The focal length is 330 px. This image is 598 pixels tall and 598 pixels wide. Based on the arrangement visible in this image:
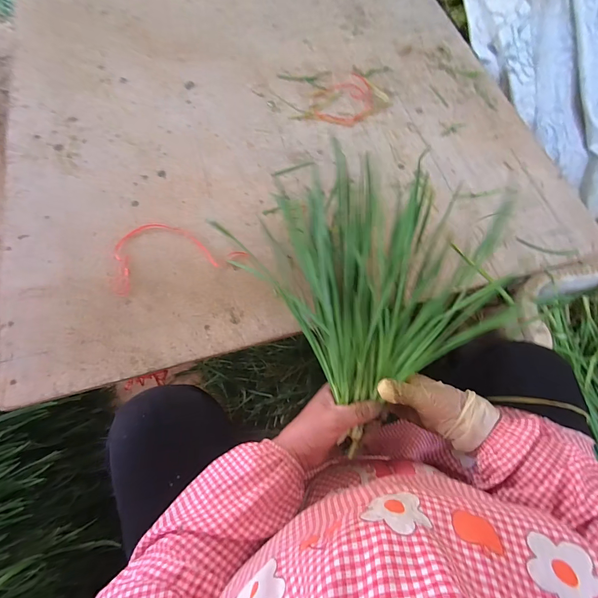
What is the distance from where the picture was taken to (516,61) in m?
0.672

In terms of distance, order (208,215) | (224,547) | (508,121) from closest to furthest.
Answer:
(224,547), (208,215), (508,121)

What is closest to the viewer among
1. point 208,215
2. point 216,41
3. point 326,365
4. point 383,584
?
point 383,584

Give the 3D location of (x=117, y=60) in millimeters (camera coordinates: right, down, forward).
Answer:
(-351, -463, 642)

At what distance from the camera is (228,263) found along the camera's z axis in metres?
0.489

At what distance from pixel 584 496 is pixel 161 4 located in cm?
105.3

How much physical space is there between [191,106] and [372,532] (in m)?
0.681

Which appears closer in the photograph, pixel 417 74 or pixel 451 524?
pixel 451 524

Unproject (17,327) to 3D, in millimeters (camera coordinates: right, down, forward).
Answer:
(-372, 38, 443)

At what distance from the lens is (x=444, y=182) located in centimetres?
55.4

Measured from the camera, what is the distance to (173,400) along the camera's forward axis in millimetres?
370

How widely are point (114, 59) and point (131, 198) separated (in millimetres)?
340

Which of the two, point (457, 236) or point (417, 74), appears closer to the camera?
point (457, 236)

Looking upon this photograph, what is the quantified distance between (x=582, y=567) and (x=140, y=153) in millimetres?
710

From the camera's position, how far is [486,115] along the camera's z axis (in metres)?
0.616

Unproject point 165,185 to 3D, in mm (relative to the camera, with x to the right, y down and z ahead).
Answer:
(-217, -185, 540)

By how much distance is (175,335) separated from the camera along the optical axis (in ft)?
1.475

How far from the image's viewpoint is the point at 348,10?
2.387ft

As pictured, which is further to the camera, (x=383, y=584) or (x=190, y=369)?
(x=190, y=369)

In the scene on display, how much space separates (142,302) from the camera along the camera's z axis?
46.2 cm

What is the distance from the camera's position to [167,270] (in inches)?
18.99

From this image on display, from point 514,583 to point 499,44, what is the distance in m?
0.887

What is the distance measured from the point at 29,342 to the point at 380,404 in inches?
17.78
